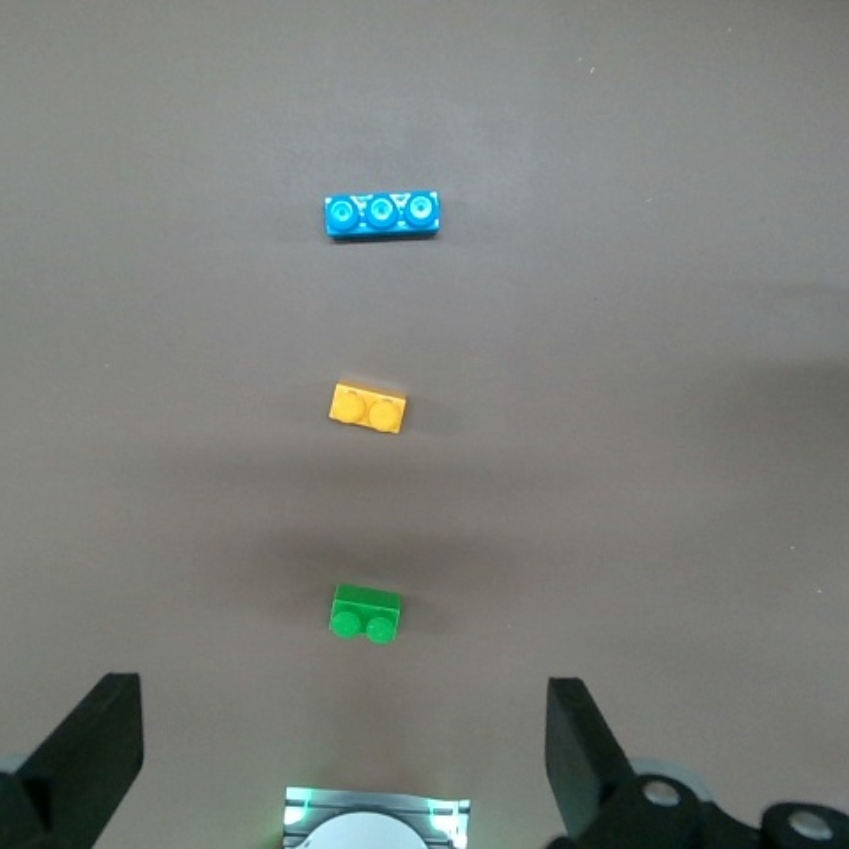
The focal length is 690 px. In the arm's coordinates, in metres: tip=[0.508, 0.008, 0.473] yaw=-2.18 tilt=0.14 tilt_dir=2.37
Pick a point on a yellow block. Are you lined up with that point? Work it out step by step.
Yellow block: at (356, 405)
Going straight down, the gripper lands at: (391, 381)
Error right in the image ≈ -0.030 m
Error up in the image ≈ -0.015 m
Image right, in the arm's axes = (cos(yaw), sin(yaw)) = (cos(-2.18), sin(-2.18)) = (-0.572, -0.820)
Image up, in the arm's axes = (-sin(yaw), cos(yaw)) = (0.820, -0.572)
Move = error right × image right + error up × image up = -0.030 × (-0.572, -0.820) + (-0.015) × (0.820, -0.572) = (0.005, 0.033) m
New position = tip + move = (0.508, 0.008) + (0.005, 0.033) = (0.513, 0.041) m
Length of the move = √(0.005² + 0.033²) = 0.033 m
Lined up (within 0.02 m)? 0.033 ≥ 0.02, so no
